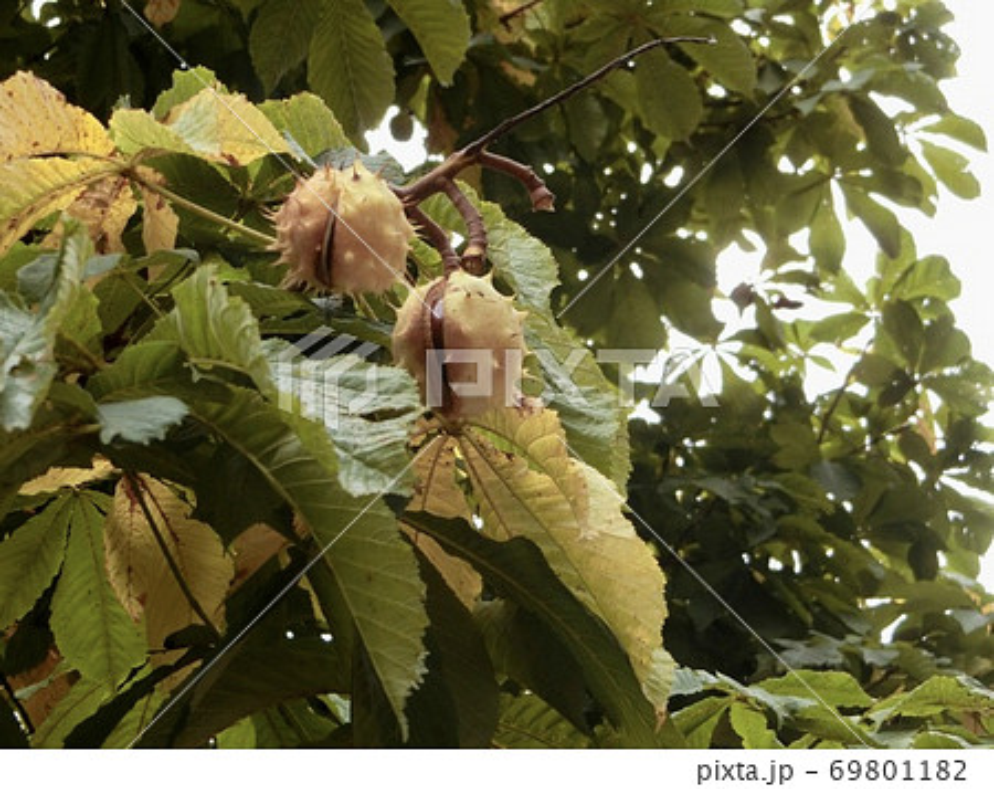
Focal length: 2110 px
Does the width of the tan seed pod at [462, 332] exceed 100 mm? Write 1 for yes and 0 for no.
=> 0
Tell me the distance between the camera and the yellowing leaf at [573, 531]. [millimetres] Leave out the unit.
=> 813
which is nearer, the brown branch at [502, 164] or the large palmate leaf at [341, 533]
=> large palmate leaf
